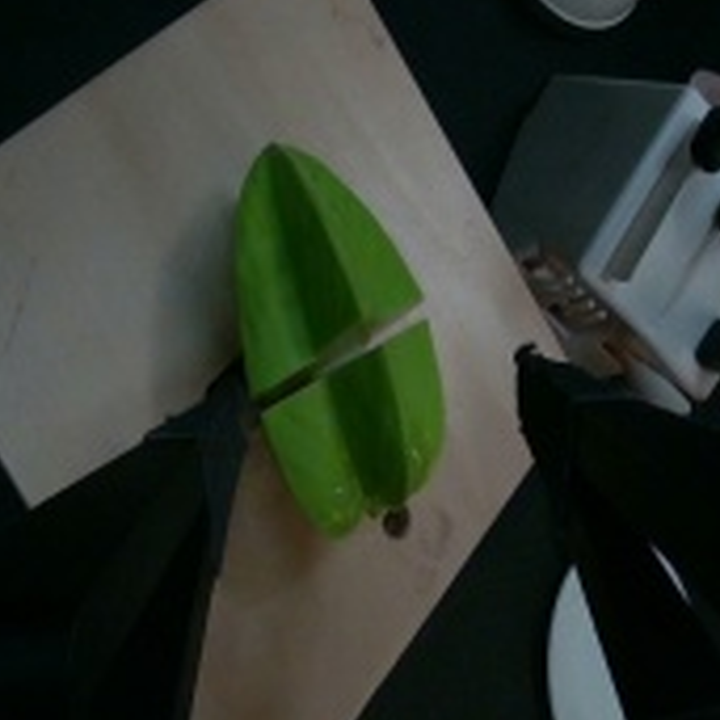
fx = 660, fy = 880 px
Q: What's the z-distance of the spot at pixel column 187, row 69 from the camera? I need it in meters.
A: 0.207
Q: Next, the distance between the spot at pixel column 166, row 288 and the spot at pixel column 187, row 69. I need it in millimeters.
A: 55
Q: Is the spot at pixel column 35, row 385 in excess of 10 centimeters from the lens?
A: Yep
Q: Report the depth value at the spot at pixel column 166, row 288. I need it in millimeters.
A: 196
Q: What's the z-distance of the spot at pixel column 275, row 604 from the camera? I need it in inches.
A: 7.8
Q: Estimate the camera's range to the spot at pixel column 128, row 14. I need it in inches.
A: 11.8
